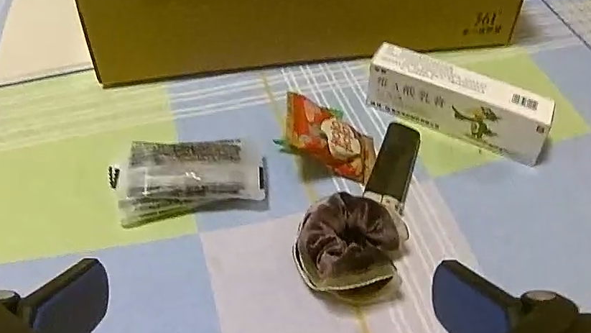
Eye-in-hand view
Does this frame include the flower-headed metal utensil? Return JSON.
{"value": false}
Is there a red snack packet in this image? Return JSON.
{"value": true}
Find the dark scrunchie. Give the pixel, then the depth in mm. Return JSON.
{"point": [347, 247], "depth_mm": 259}
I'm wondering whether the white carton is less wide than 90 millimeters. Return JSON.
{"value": true}
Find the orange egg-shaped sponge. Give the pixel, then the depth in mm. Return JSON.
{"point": null, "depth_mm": null}
